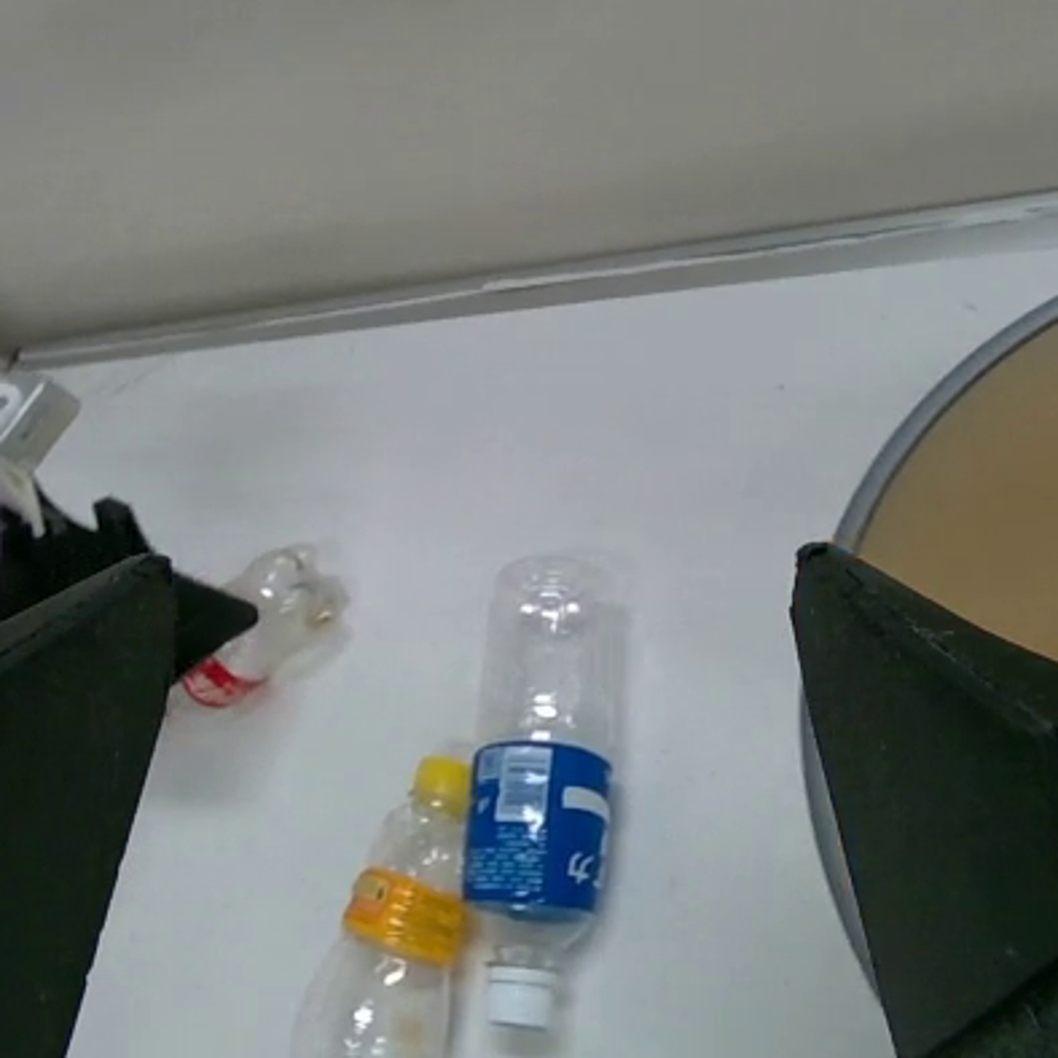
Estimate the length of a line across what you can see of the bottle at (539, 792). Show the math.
Physical span ≈ 6.0 cm
Endpoints: (474, 786), (608, 799)
Span in the image = √((608 − 474)² + (799 − 786)²) = 135 px
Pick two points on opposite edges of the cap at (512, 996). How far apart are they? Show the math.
Physical span ≈ 2.8 cm
Endpoints: (487, 994), (553, 1001)
Span in the image = √((553 − 487)² + (1001 − 994)²) = 66 px
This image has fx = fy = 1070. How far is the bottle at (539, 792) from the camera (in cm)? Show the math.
Distance = focal length × physical span / span in the image = 1070 × 6.0 / 135 = 47.6 cm
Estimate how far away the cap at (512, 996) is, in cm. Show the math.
Distance = focal length × physical span / span in the image = 1070 × 2.8 / 66 = 45.4 cm
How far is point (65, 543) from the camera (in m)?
0.499
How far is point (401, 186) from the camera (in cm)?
71.9
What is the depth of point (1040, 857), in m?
0.079
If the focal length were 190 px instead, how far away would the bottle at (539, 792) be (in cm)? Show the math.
Distance = focal length × physical span / span in the image = 190 × 6.0 / 135 = 8.4 cm
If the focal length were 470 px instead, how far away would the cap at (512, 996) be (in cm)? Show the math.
Distance = focal length × physical span / span in the image = 470 × 2.8 / 66 = 19.9 cm
